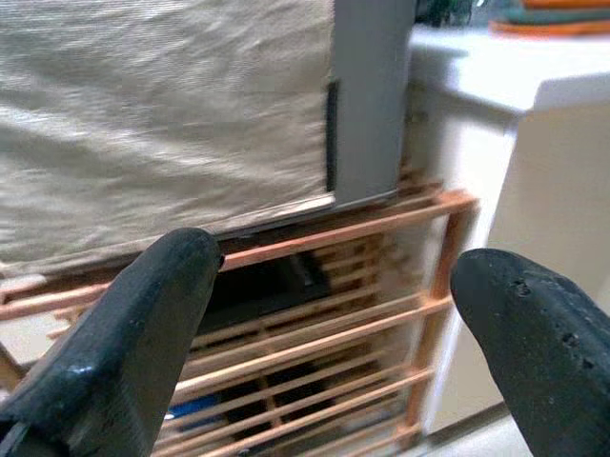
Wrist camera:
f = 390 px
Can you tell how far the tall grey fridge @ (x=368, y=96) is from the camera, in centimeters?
41.3

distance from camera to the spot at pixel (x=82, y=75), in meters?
0.302

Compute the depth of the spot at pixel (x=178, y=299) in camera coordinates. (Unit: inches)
3.0

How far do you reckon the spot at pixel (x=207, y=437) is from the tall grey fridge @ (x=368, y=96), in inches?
23.3

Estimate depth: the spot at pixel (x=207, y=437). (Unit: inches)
25.3

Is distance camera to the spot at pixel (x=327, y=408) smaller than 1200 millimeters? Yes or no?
yes

